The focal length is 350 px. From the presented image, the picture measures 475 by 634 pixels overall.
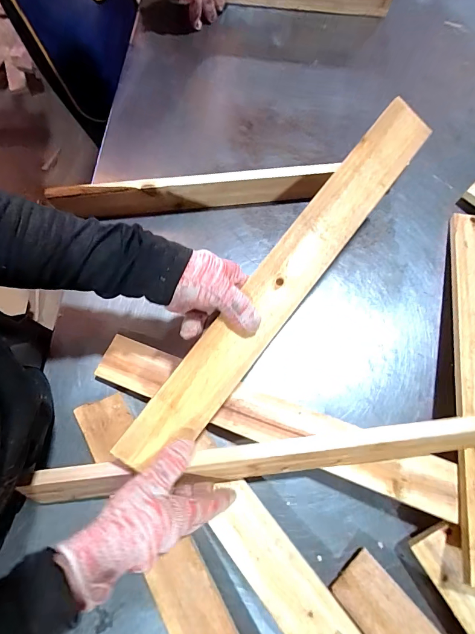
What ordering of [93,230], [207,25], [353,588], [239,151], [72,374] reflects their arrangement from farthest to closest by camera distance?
[207,25] > [239,151] > [72,374] > [353,588] > [93,230]

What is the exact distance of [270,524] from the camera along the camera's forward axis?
15.30 inches

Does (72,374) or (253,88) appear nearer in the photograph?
(72,374)

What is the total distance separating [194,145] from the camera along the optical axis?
1.930 feet

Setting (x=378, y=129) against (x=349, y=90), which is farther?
(x=349, y=90)

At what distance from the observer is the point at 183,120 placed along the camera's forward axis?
1.989 ft

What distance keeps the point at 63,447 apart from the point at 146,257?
0.936ft

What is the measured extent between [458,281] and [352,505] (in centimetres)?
33.7

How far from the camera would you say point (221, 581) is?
0.40 meters

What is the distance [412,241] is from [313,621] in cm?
50.1

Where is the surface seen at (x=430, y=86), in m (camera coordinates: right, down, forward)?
(0.328, -0.392, 0.596)

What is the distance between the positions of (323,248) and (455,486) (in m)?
0.29

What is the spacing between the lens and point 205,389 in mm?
347

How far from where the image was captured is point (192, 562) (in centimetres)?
38.0

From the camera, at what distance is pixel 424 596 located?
1.304 ft

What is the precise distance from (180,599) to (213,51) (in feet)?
2.79

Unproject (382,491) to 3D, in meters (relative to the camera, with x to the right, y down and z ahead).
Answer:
(0.160, 0.192, 0.382)

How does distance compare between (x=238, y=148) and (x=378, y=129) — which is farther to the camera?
(x=238, y=148)

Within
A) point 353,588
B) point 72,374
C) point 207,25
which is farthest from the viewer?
point 207,25

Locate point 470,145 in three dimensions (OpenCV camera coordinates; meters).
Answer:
(0.389, -0.286, 0.584)

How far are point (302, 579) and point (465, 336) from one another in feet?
1.14

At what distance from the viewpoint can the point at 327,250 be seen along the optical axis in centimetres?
38.0

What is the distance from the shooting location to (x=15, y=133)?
5.058 feet
